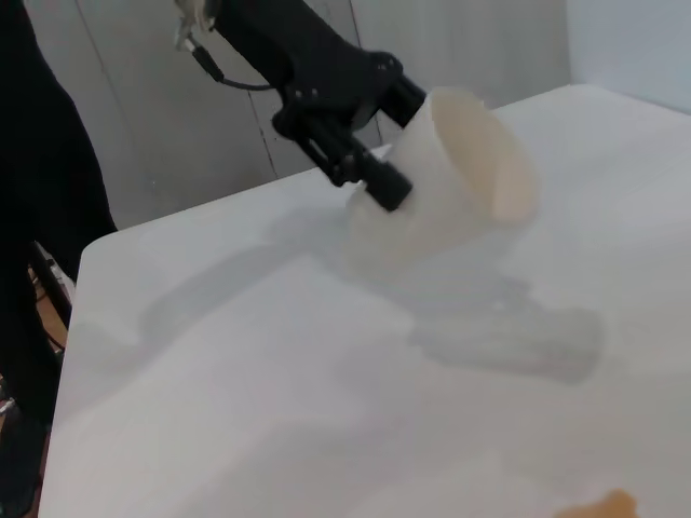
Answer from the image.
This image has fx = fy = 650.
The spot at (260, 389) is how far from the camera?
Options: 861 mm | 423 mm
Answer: 423 mm
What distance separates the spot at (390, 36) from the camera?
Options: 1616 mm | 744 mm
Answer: 1616 mm
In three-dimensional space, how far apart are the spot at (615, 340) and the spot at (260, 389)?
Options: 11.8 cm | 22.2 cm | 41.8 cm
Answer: 22.2 cm
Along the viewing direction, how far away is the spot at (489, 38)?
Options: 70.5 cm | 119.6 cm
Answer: 119.6 cm
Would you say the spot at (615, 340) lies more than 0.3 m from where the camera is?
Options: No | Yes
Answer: Yes
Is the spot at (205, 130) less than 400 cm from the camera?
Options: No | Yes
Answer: Yes
